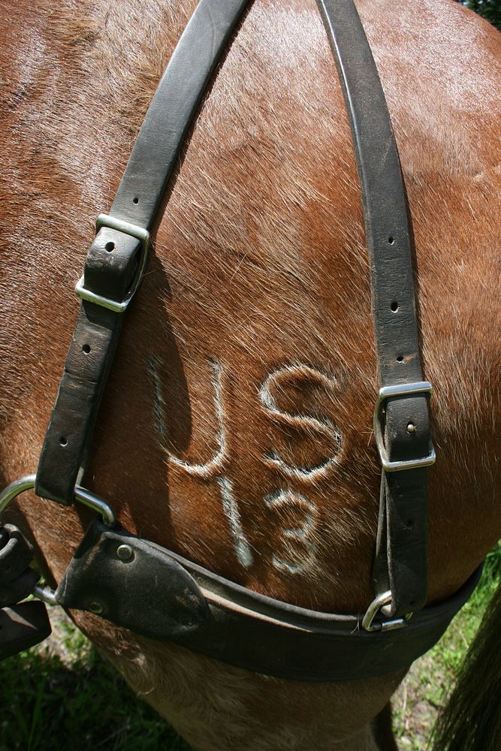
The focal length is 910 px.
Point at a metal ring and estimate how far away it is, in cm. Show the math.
Position in the image: (378, 608)
Edge pixels: (364, 615), (411, 615)
Apparent span = 411 - 364 = 47 px
Real span ≈ 3.1 cm
Distance = focal length * real span / apparent span = 910 * 3.1 / 47 = 60.0 cm
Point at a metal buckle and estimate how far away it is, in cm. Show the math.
Position in the image: (140, 271)
Edge pixels: (106, 307), (129, 222)
Apparent span = sqrt((129 - 106)^2 + (307 - 222)^2) = 88 px
Real span ≈ 5.3 cm
Distance = focal length * real span / apparent span = 910 * 5.3 / 88 = 54.8 cm
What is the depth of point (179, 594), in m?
0.582
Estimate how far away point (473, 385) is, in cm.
55.9
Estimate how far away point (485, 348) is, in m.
0.555
